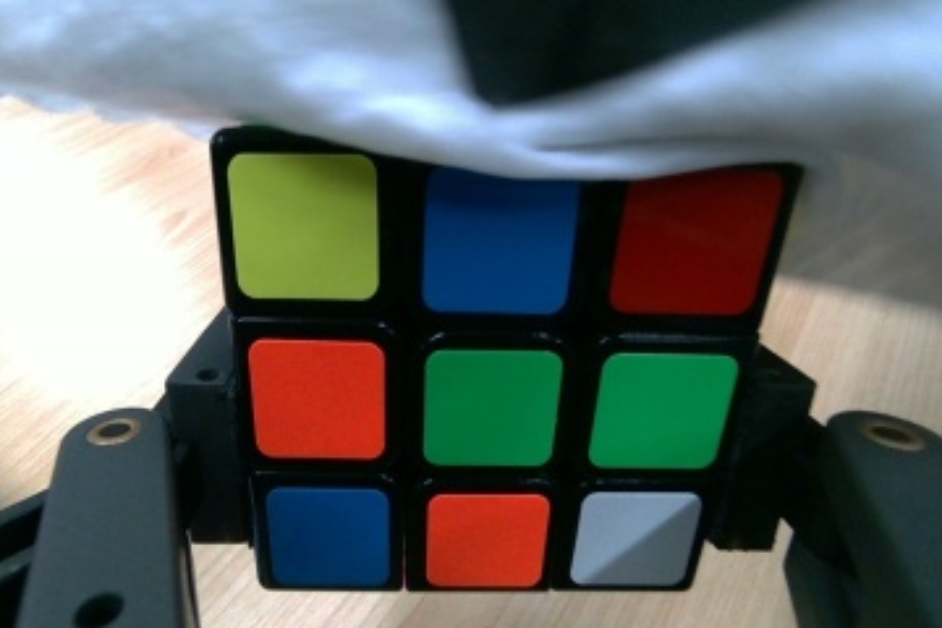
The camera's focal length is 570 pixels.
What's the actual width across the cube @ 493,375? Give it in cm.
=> 1.6 cm.
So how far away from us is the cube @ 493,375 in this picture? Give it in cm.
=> 6.8 cm.
